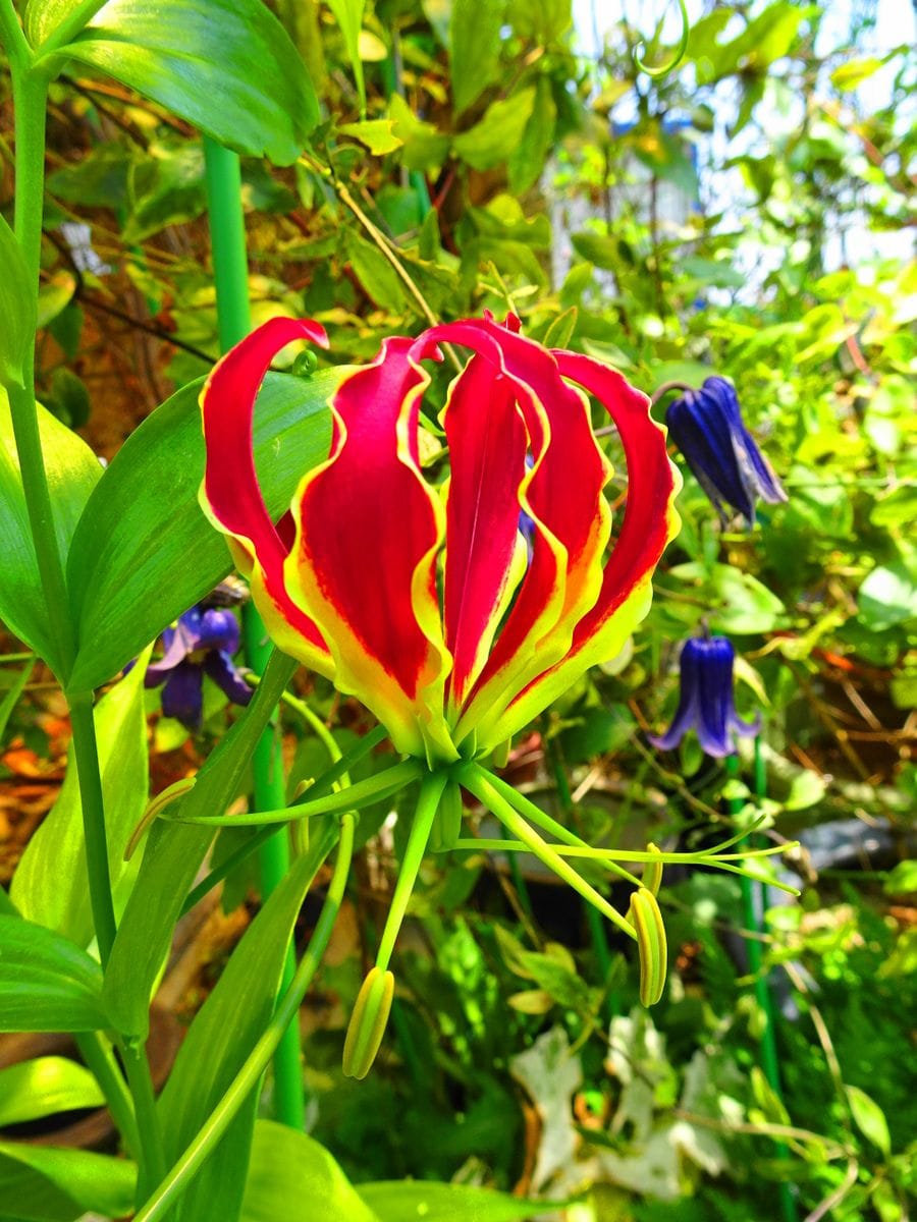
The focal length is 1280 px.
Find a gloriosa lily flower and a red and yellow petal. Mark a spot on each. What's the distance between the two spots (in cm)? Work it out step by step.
Gloriosa lily flower: at (446, 545), depth ≈ 22.6 cm
Red and yellow petal: at (377, 555), depth ≈ 21.0 cm
Offset across the image ≈ 1.2 cm
Depth offset = 22.6 − 21.0 = 1.6 cm
Total distance = √(offset across the image² + depth offset²) = √(1.2² + 1.6²) = 2.0 cm
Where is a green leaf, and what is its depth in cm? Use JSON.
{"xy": [181, 862], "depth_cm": 23.2}
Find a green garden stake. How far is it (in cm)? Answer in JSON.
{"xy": [256, 635], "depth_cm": 35.6}
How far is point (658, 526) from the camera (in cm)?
22.9
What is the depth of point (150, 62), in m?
0.230
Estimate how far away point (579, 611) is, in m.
0.233
